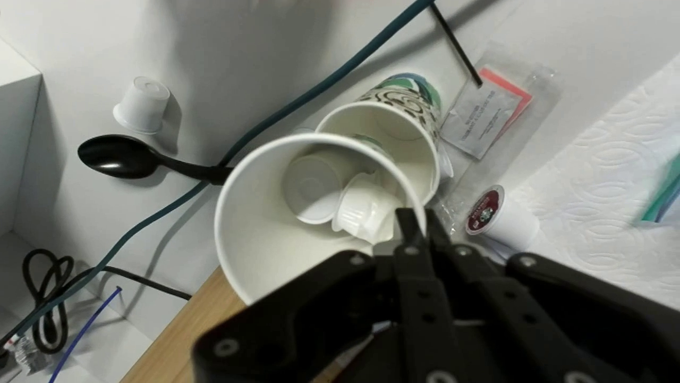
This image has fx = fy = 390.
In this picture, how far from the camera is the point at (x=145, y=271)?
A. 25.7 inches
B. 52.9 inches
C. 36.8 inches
A
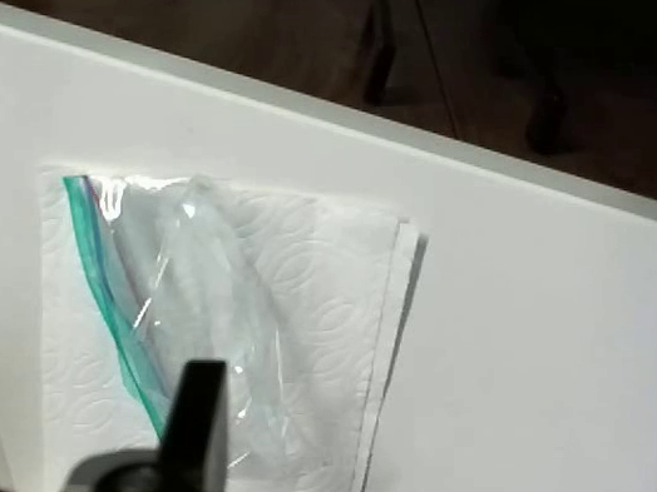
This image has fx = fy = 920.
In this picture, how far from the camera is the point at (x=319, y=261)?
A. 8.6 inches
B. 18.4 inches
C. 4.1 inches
B
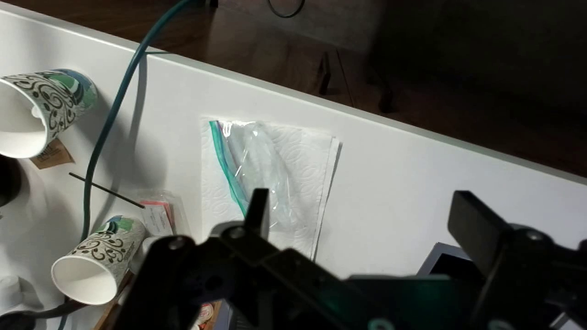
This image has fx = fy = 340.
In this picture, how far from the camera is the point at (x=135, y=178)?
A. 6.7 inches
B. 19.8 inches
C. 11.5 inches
B
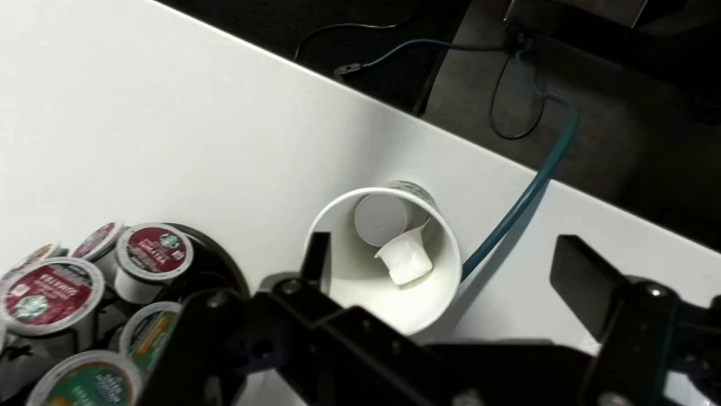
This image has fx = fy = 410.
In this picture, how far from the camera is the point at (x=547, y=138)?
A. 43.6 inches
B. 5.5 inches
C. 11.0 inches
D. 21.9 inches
A
